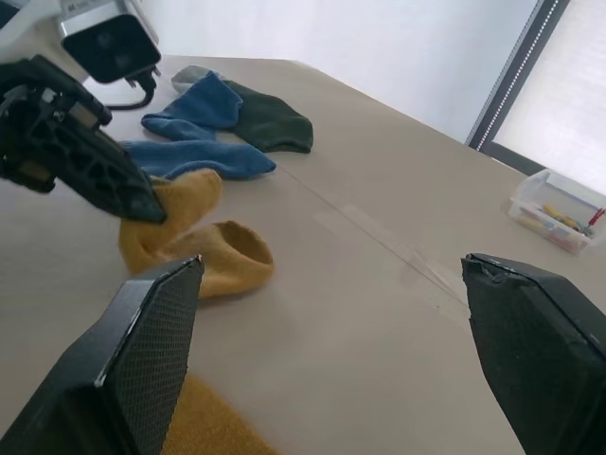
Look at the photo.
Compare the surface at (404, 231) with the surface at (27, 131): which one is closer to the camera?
the surface at (27, 131)

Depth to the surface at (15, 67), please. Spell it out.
nineteen centimetres

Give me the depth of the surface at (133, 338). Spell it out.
six centimetres

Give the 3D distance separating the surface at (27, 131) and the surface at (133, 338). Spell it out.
eighteen centimetres

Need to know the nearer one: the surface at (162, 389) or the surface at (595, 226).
the surface at (162, 389)

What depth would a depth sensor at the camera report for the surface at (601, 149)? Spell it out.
sixty-nine centimetres

